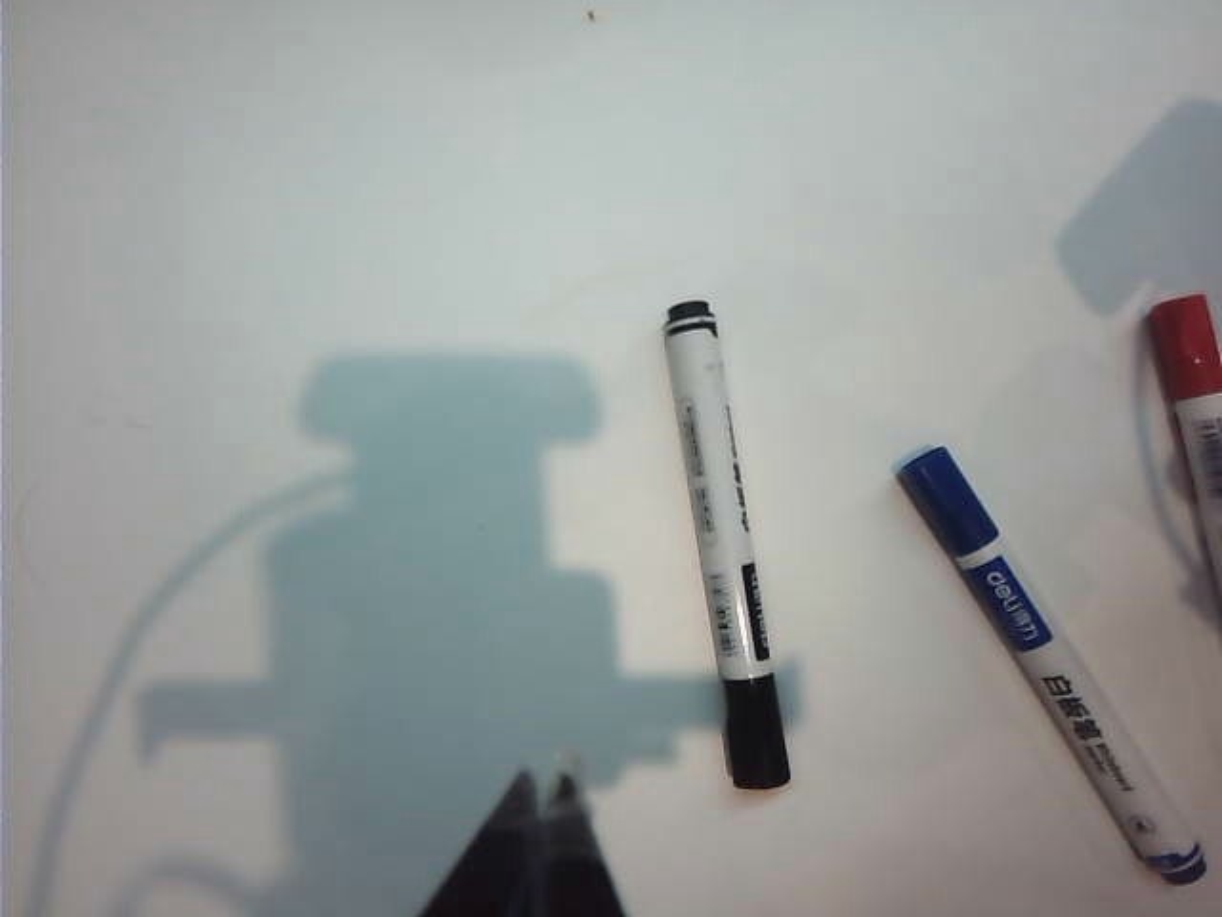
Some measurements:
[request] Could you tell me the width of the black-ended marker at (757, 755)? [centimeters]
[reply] 1.5 cm
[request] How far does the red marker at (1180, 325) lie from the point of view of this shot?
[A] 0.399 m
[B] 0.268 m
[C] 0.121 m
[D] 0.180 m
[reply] [B] 0.268 m
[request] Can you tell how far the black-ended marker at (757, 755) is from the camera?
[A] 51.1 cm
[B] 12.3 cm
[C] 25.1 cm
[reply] [C] 25.1 cm
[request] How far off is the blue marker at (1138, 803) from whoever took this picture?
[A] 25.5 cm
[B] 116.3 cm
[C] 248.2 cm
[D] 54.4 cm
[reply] [A] 25.5 cm
